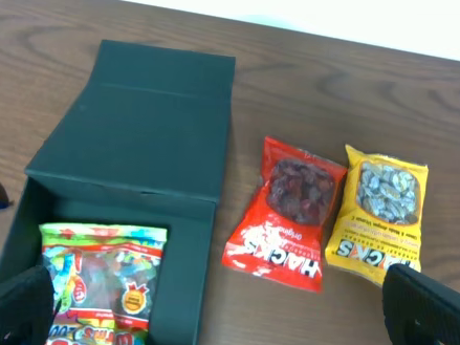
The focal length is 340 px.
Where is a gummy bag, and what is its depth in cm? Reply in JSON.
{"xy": [101, 257], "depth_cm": 37.1}
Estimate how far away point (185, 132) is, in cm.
41.6
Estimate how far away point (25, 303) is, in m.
0.083
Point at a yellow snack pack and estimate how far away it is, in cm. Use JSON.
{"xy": [375, 239], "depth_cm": 39.1}
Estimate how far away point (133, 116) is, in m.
0.429
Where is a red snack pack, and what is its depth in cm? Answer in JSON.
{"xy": [272, 248], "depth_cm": 38.7}
